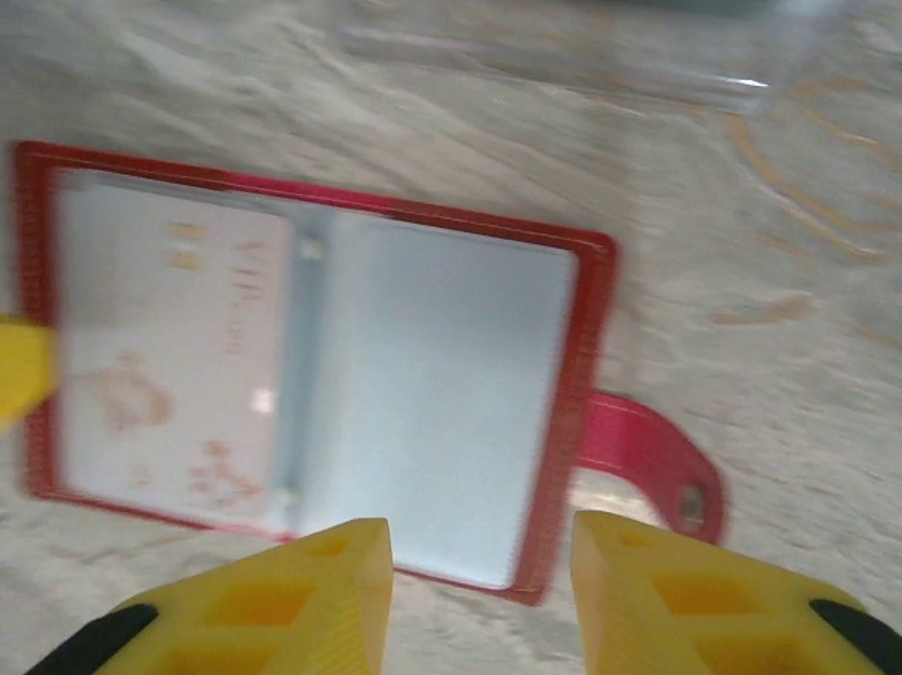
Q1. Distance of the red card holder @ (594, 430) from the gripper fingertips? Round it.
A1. About 7 centimetres

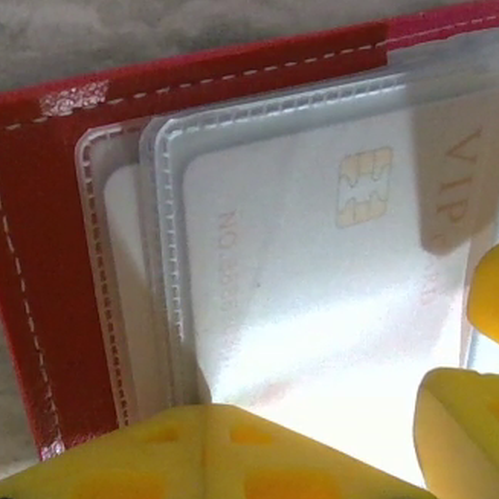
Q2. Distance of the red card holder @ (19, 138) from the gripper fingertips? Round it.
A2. About 5 centimetres

